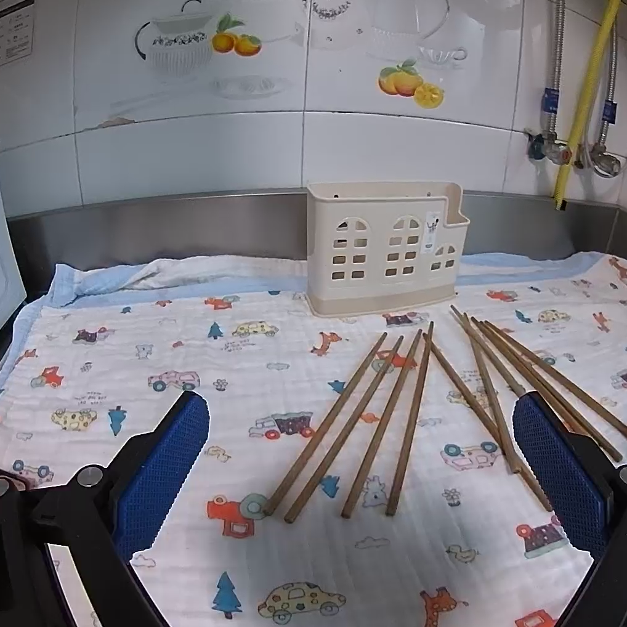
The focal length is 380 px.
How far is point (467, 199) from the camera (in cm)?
55.9
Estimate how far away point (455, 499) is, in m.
0.240
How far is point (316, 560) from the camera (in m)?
0.193
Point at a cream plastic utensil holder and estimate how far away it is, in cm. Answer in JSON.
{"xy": [385, 247], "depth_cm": 41.5}
